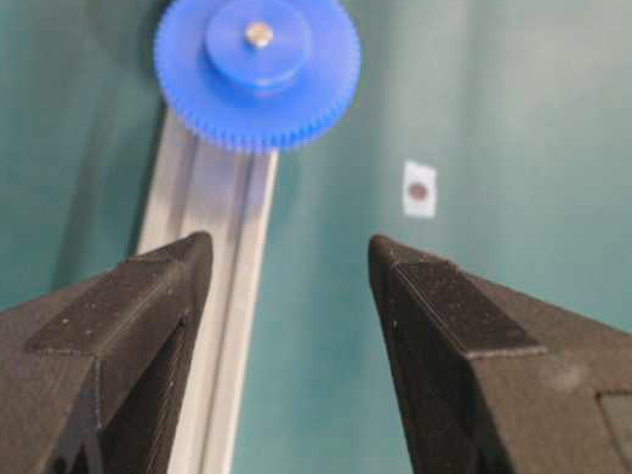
(1) Guess how far the shaft is from the lens.
Solution: 37.8 cm
